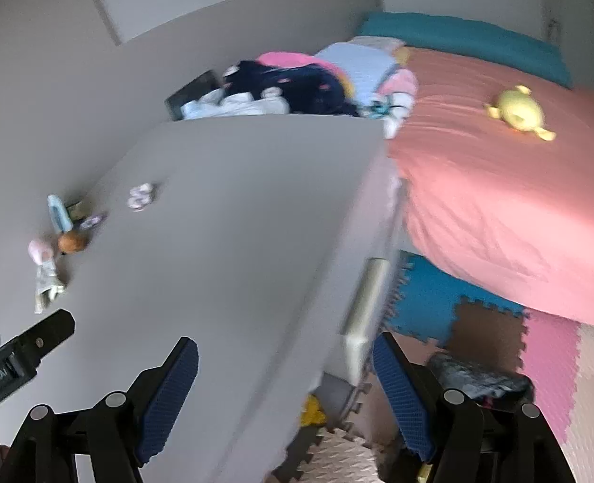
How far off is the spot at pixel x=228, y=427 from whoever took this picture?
171 mm.

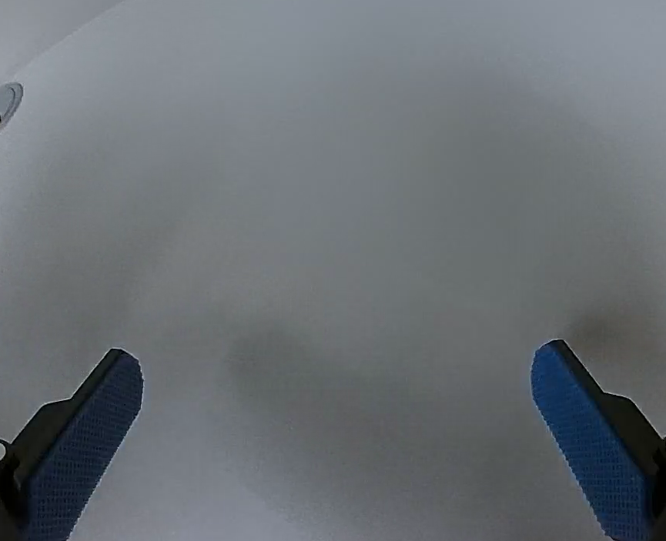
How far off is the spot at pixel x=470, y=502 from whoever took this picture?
112 mm.

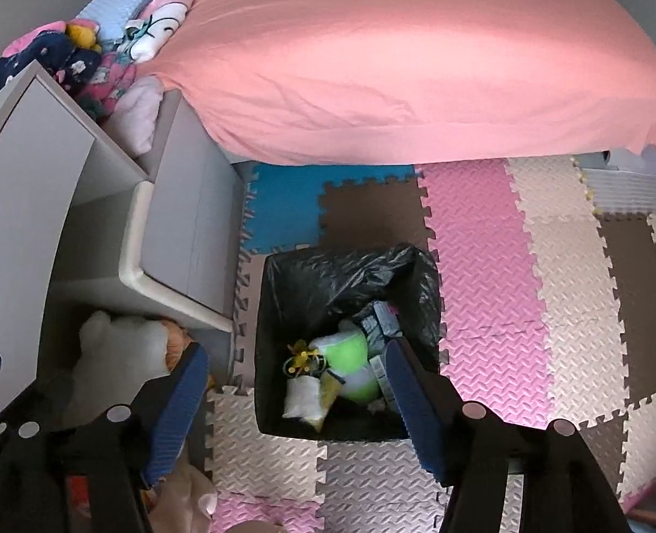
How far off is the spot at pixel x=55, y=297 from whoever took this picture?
572 mm.

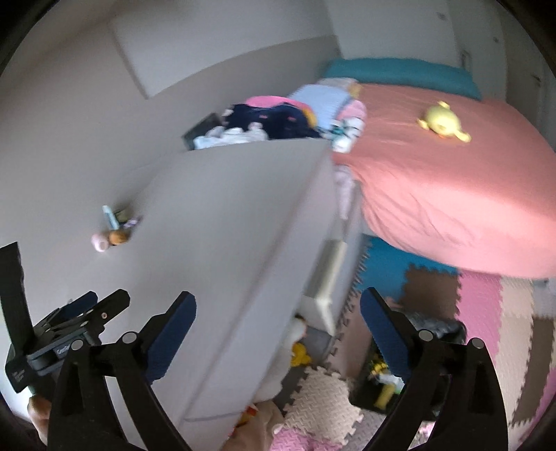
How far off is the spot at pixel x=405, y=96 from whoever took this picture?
1009 mm.

